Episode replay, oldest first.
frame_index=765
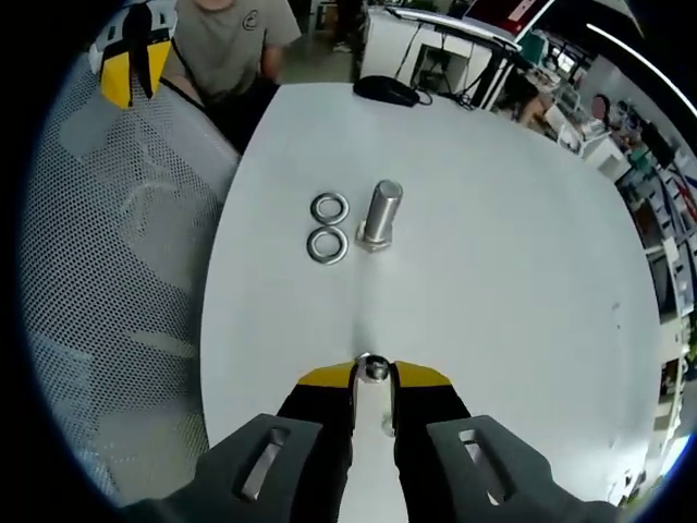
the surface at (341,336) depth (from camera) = 170 millimetres
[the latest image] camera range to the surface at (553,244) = 242 millimetres
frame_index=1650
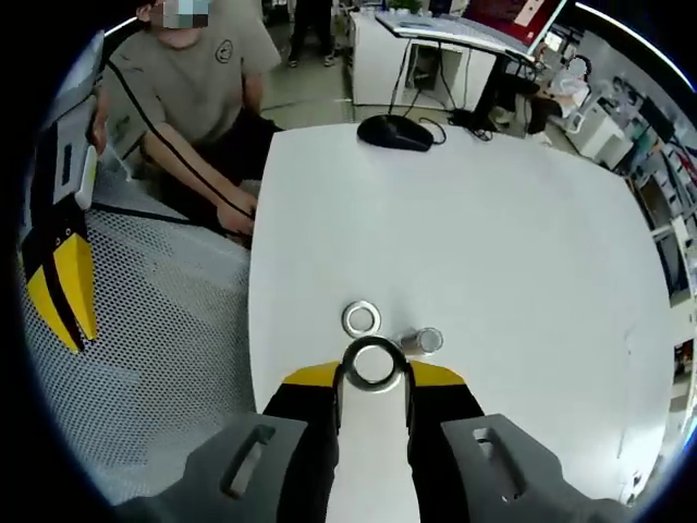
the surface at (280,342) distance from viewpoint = 200 millimetres
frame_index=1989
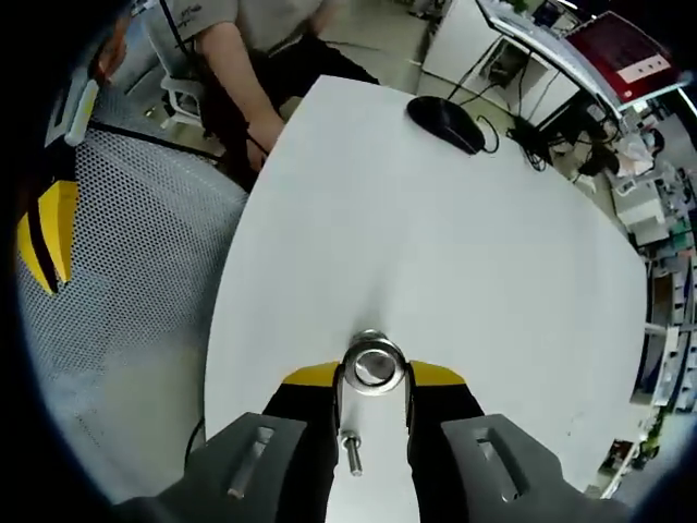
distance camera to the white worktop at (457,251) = 232 millimetres
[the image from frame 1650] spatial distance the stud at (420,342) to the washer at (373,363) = 73 millimetres
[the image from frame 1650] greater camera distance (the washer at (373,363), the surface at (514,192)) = the surface at (514,192)
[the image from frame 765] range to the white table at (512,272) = 213 millimetres
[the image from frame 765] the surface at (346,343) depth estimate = 168 millimetres
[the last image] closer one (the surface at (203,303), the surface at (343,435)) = the surface at (343,435)
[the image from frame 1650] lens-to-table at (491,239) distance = 254 millimetres
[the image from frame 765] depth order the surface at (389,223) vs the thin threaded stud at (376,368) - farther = the surface at (389,223)
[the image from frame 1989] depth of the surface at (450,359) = 209 millimetres
